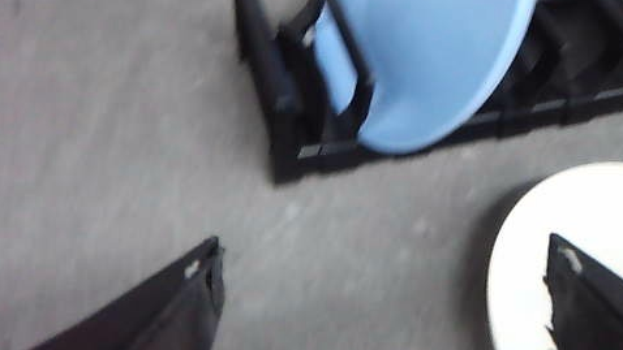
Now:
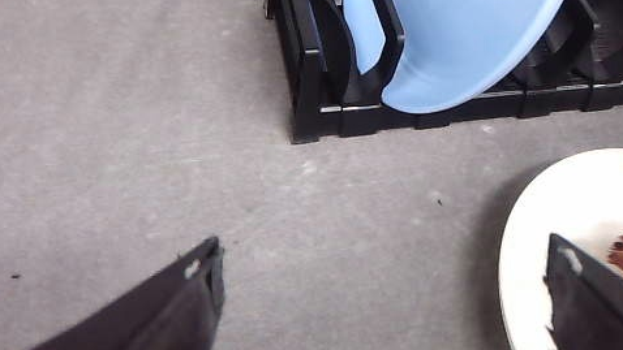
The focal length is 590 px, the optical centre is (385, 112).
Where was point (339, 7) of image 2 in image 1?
[309, 48]
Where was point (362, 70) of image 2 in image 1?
[337, 111]
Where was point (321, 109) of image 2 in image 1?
[299, 153]
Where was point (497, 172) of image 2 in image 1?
[481, 197]
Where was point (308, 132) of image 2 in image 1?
[288, 174]
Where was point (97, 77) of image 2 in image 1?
[73, 139]
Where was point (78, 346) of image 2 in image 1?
on the gripper
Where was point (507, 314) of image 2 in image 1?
[499, 344]
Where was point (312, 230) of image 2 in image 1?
[299, 276]
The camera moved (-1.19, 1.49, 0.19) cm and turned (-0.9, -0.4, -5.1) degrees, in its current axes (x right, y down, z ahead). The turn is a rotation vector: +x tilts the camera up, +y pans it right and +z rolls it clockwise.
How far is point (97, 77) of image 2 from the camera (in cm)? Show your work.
In image 1: (73, 139)
Lens distortion: small
Corrected for the turn = (73, 139) rotated by (0.9, 0.4, 5.1) degrees = (78, 102)
Disparity in y = 102 − 77 = 25 px
Pixels from centre = 102 − 112 = -10 px
Depth = (focal length × move down − pixels from centre × move ahead) / disparity = (590 × 1.49 − (-10) × 0.19) / 25 = (879.1 − (-1.9)) / 25 = 881 / 25 = 35.2 cm
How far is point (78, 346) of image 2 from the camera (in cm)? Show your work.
In image 1: it moves with the camera, so can't triangulate
Depth ≈ 8.3 cm
